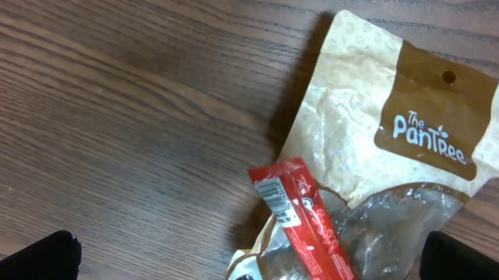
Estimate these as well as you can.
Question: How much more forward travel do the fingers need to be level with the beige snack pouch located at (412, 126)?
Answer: 0.104 meters

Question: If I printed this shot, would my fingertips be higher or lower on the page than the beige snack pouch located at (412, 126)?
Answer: lower

